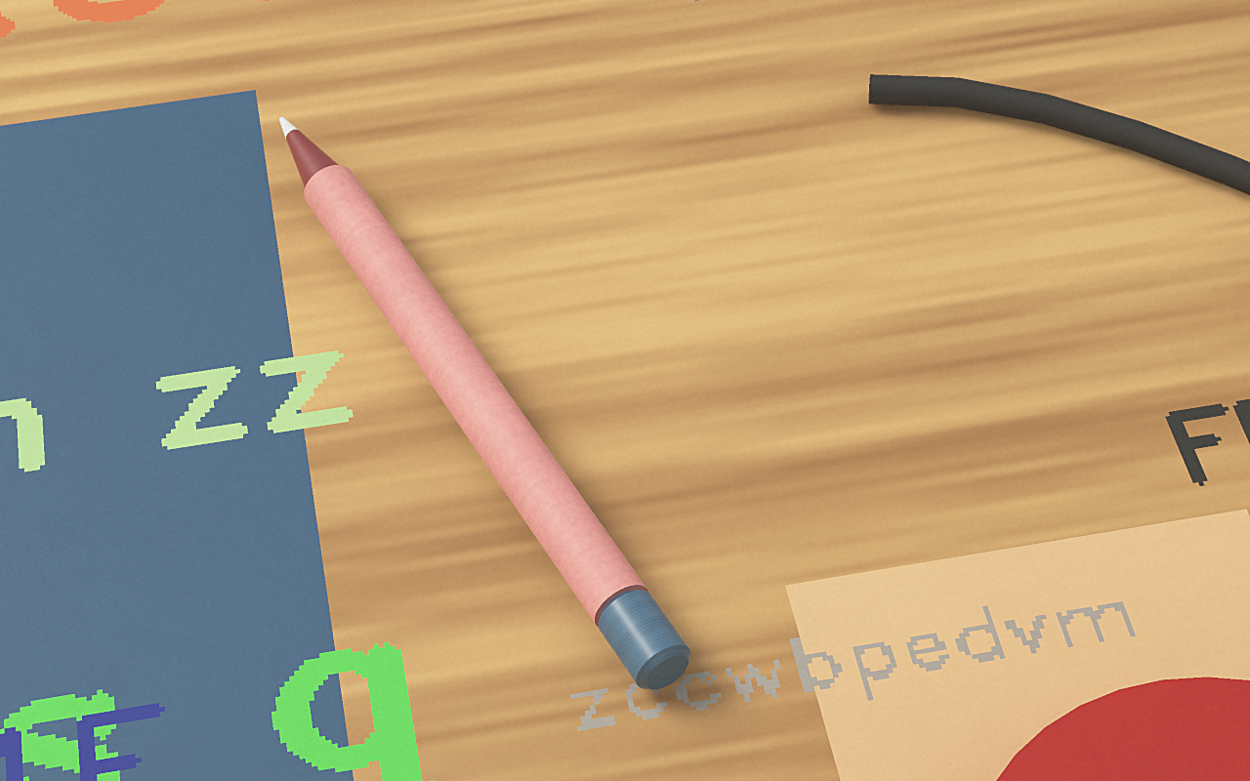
[request] Work out how far the pen @ (x=492, y=422) is from the point at (x=658, y=352). Measure in metres. Reply in plain English.
[reply] The point at (x=658, y=352) lies at a distance from the pen @ (x=492, y=422) of about 0.033m.
[request] Length of the straight line joining the point at (x=1160, y=770) and the point at (x=601, y=134), in metres? Reply in plain English.
[reply] Straight-line distance, the point at (x=1160, y=770) to the point at (x=601, y=134): 0.155m.
[request] What depth would a depth sensor at the camera report for the pen @ (x=492, y=422), in metres? Reply in plain English.
[reply] From the viewpoint of this photo, the pen @ (x=492, y=422) is 0.376m away.
[request] What distance separates the point at (x=658, y=352) from the camera, in metres? Reply in plain English.
[reply] Judging by eye, the point at (x=658, y=352) is 0.396m from the camera.
[request] Please report the distance between the lens and the point at (x=107, y=223). Measure in metres. Reply in plain English.
[reply] The point at (x=107, y=223) sits 0.415m from the camera.
[request] Order the point at (x=601, y=134) and the point at (x=1160, y=770) by distance to the camera: which is closest? Reply in plain English.
[reply] Between the point at (x=601, y=134) and the point at (x=1160, y=770), the one more in the foreground is the point at (x=1160, y=770).
